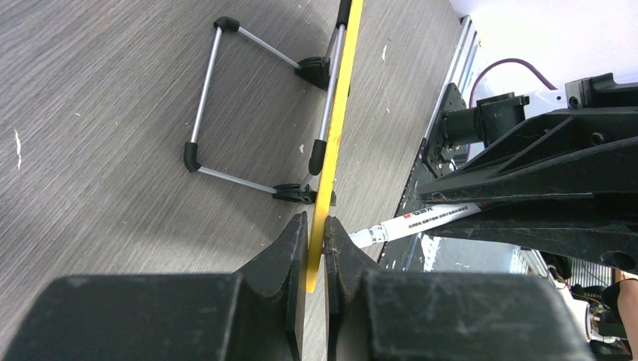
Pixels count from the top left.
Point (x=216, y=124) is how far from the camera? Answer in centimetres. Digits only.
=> 30.7
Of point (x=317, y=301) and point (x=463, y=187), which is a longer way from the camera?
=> point (x=317, y=301)
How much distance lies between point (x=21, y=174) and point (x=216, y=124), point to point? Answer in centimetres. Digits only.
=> 14.6
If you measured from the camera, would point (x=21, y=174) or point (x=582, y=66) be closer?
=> point (x=21, y=174)
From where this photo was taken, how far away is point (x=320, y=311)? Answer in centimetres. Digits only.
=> 38.0
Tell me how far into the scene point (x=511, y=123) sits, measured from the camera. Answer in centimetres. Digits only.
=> 48.0
